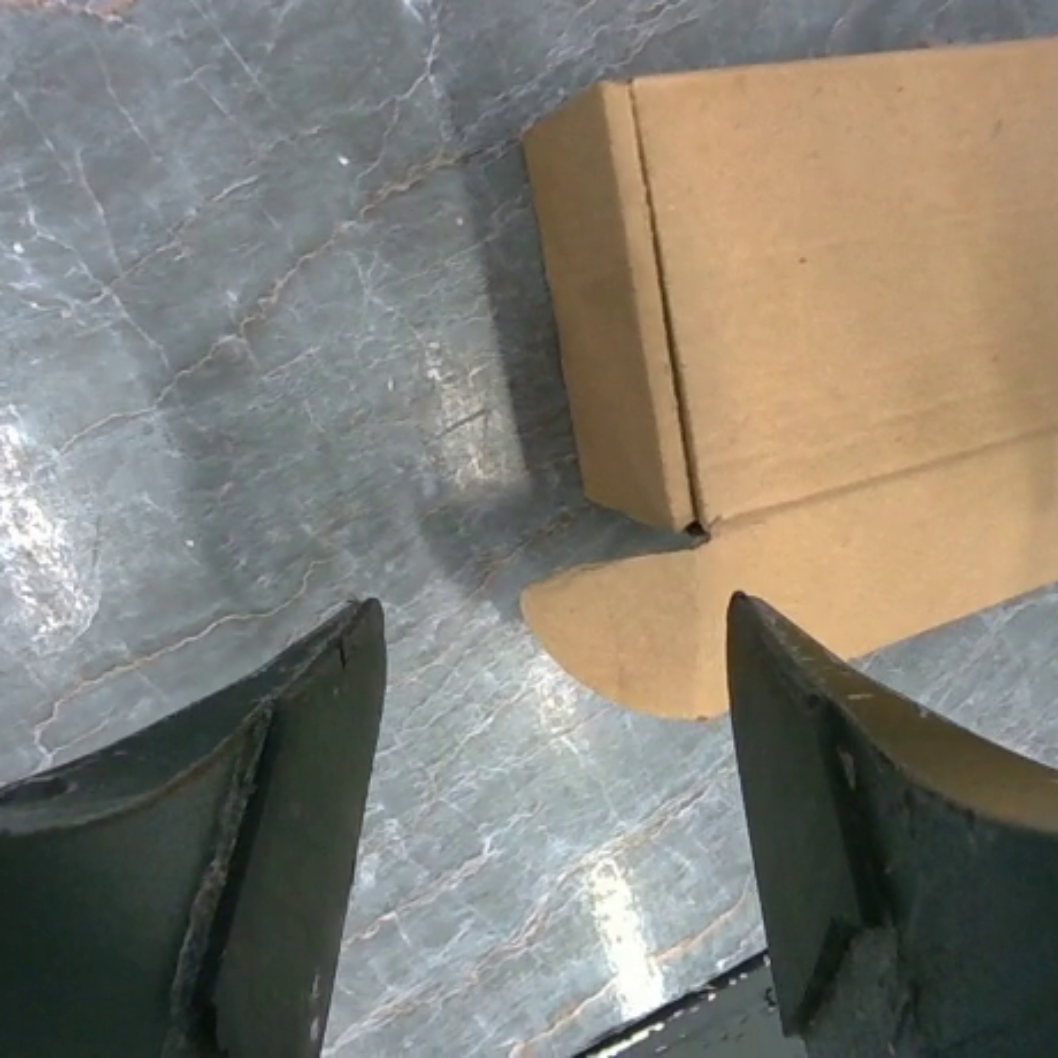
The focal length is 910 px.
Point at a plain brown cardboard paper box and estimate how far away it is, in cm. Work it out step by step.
Position in the image: (907, 316)
Opposite edges: (864, 55), (917, 630)
Size in the image = √((917 − 864)² + (630 − 55)²) = 577 px
Physical size ≈ 13.2 cm
Depth = focal length × physical size / size in the image = 910 × 13.2 / 577 = 20.8 cm
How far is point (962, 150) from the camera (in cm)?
19.9
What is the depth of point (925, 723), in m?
0.094
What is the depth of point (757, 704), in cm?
12.3
